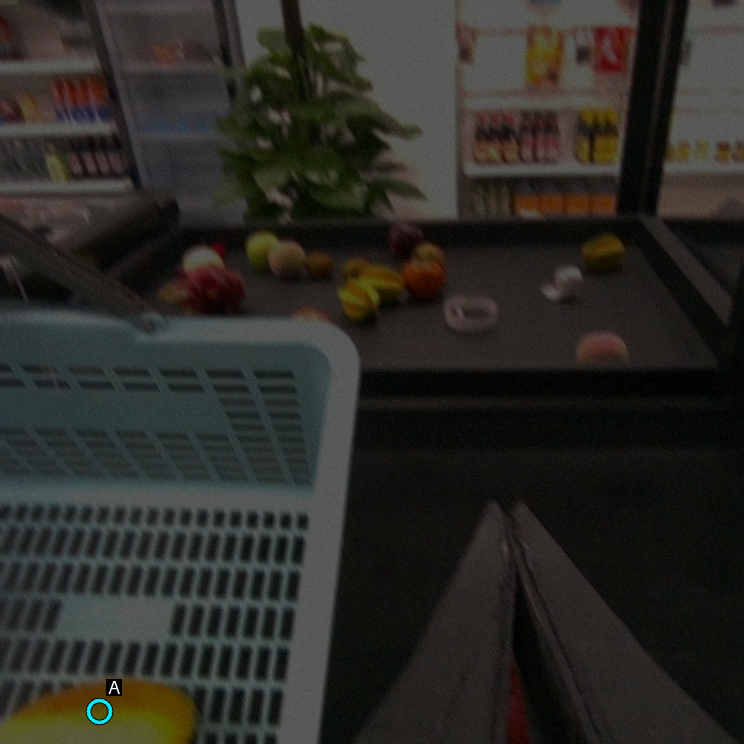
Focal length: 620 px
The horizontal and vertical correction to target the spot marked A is 22.3 cm left and 30.4 cm down.
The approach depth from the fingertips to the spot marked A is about 15.1 cm.
